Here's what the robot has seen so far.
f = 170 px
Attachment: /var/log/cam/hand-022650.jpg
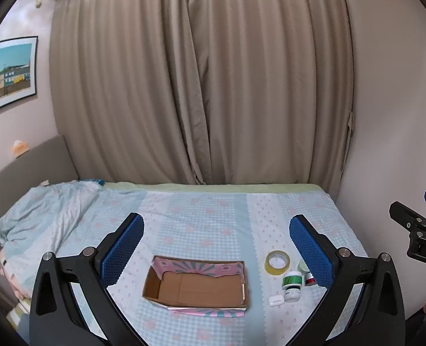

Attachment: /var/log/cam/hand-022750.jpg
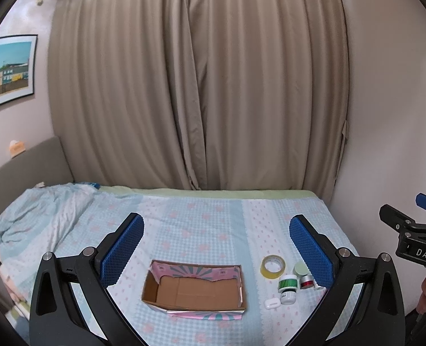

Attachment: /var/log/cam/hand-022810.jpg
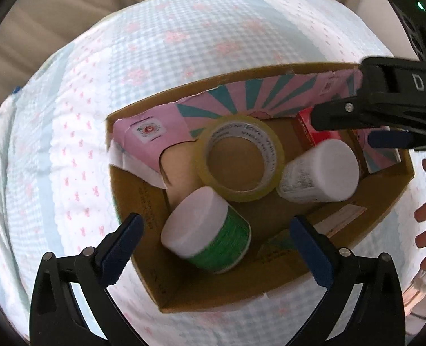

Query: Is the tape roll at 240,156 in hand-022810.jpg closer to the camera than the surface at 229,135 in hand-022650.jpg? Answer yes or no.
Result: Yes
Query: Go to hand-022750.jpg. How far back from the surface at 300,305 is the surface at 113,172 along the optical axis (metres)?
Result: 0.573
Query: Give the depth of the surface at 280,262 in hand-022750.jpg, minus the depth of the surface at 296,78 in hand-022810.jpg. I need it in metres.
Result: 0.468
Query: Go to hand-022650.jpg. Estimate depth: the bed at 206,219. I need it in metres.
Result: 0.871
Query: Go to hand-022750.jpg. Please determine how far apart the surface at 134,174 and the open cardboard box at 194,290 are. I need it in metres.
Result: 0.774
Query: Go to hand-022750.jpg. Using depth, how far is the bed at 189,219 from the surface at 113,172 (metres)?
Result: 0.586
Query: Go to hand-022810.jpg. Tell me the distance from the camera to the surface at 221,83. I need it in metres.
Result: 0.139
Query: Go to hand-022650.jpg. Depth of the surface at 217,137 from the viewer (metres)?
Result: 0.936
